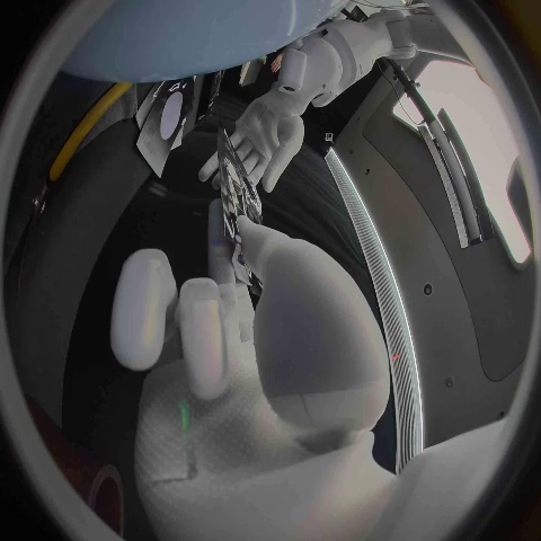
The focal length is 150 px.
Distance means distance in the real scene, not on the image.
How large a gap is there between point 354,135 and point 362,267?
1661mm

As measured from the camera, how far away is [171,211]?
1.861 ft

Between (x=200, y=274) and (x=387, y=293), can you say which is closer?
(x=200, y=274)

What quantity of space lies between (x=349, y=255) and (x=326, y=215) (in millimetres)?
359

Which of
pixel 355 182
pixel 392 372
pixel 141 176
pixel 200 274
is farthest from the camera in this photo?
pixel 355 182

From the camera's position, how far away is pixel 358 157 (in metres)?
1.62

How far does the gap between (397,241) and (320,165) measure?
1.31 metres

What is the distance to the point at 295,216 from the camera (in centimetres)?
101.2

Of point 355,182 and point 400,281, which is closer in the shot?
point 400,281

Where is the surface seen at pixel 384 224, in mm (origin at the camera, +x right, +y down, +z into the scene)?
(1222, -374, 1262)

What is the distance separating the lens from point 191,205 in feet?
2.05

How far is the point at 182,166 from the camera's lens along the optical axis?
680 mm

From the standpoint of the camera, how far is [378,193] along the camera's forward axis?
135.5cm

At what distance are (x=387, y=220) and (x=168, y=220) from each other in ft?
5.93

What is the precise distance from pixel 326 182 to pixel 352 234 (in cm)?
63.6

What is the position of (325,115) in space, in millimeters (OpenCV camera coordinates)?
(898, -1892, 1764)

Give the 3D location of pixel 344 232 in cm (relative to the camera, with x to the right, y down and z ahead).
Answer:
(76.4, -29.4, 136.1)

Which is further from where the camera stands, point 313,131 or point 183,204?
point 313,131

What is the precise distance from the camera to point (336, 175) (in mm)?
1913

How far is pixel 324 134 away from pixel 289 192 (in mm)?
1727

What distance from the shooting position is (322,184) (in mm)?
1573

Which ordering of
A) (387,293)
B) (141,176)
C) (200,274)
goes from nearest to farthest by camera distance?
(141,176), (200,274), (387,293)

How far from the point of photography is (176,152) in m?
0.70
